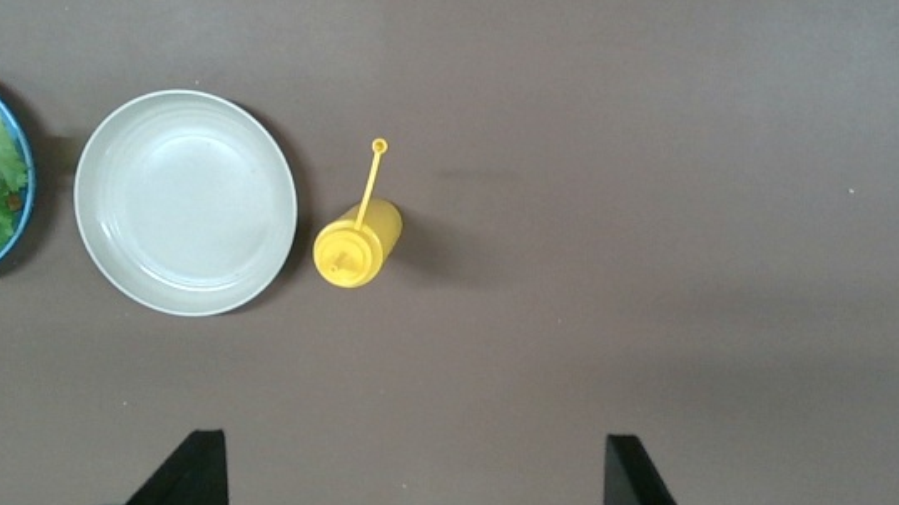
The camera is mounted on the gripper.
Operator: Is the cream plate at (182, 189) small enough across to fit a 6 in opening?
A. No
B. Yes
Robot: A
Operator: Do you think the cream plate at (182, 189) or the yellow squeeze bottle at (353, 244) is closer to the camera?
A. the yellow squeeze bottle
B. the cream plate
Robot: A
